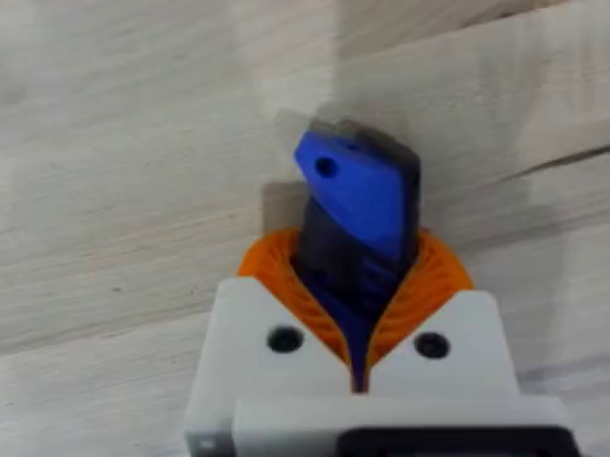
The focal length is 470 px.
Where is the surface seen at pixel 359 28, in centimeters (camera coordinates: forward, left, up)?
(16.9, -2.0, 7.4)

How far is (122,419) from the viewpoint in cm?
26.2

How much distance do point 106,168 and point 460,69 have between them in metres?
0.15

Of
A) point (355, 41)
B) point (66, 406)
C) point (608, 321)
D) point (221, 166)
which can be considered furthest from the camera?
point (66, 406)

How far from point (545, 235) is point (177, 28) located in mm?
176

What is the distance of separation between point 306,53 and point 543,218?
0.410 ft

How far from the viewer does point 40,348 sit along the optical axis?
9.51 inches

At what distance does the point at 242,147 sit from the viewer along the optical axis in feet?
0.63

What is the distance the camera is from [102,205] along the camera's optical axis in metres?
0.20

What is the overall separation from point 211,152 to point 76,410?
0.544 ft

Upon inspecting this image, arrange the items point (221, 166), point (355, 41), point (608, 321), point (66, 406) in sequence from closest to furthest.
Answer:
point (355, 41) < point (221, 166) < point (608, 321) < point (66, 406)

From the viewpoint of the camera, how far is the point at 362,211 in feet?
0.56

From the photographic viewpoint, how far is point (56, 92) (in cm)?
18.5

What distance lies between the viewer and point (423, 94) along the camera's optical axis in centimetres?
17.8

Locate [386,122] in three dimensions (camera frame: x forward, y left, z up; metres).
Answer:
(0.184, -0.033, 0.043)

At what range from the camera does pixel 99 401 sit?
0.841 feet

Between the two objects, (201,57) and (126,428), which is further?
(126,428)

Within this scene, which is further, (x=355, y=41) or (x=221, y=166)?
(x=221, y=166)

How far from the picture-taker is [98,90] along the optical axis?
0.604ft

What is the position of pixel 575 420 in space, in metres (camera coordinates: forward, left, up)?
(0.254, -0.155, -0.111)

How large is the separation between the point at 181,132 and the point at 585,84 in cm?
16.1

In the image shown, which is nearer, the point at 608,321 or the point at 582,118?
the point at 582,118
